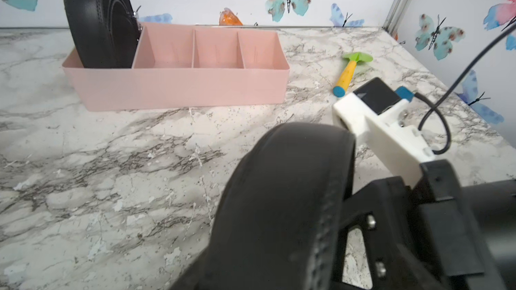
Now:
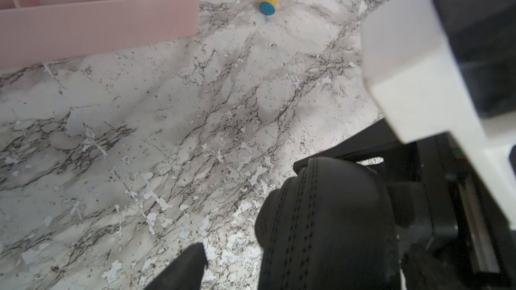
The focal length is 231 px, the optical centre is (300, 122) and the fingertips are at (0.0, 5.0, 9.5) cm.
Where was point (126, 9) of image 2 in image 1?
[244, 76]
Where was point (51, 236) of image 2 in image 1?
[148, 211]
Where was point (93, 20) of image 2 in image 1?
[224, 80]
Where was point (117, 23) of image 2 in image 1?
[236, 84]
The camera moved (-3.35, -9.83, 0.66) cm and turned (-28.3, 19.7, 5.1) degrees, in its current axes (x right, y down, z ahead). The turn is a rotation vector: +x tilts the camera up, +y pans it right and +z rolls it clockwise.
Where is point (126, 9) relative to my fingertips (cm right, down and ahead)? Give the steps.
Same point in image 1: (244, 76)
Lens distortion: small
Without the rotation = (244, 76) rotated by (28.3, -19.7, -5.1) degrees = (98, -84)
Disparity in y = -84 − 9 = -93 px
Pixels from centre = -84 − 122 = -206 px
Depth = (focal length × move down − pixels from centre × move ahead) / disparity = (231 × (-9.83) − (-206) × 0.66) / (-93) = (-2270.73 − (-135.96)) / (-93) = -2134.77 / (-93) = 23.0 cm
Right of the camera ≈ -17.4 cm
Down from the camera ≈ -10.6 cm
From the fingertips = (right, down, depth) − fingertips = (-17.4, -10.6, 23.0) − (0.0, 5.0, 9.5) = (-17.4, -15.6, 13.5) cm
Is that point where the fingertips would close? no
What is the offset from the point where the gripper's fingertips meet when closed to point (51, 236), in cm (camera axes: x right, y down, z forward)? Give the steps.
Same point in image 1: (148, 211)
Lens distortion: small
Without the rotation = (148, 211) rotated by (28.3, -19.7, -5.1) degrees = (26, 122)
Disparity in y = 122 − 236 = -114 px
Pixels from centre = 122 − 122 = 0 px
Depth = (focal length × move down − pixels from centre × move ahead) / disparity = (231 × (-9.83) − 0 × 0.66) / (-114) = (-2270.73 − 0) / (-114) = -2270.73 / (-114) = 19.9 cm
Right of the camera ≈ -21.6 cm
Down from the camera ≈ 9.2 cm
From the fingertips = (right, down, depth) − fingertips = (-21.6, 9.2, 19.9) − (0.0, 5.0, 9.5) = (-21.6, 4.2, 10.4) cm
Is that point where the fingertips would close? no
